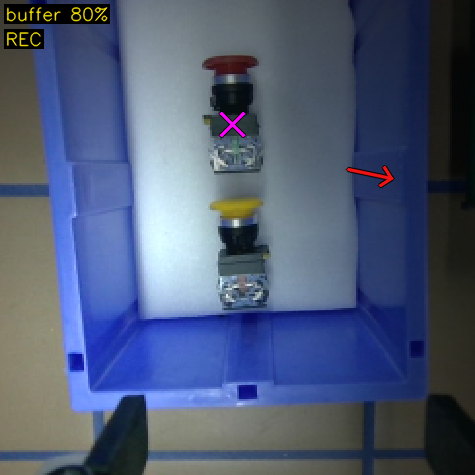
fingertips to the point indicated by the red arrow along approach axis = 11.0 cm
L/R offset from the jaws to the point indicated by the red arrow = Right by 6.4 cm
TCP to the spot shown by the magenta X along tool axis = 16.4 cm
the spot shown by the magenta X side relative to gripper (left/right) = Left
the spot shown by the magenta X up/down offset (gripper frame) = Up by 11.7 cm
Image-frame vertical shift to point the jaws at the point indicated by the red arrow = Up
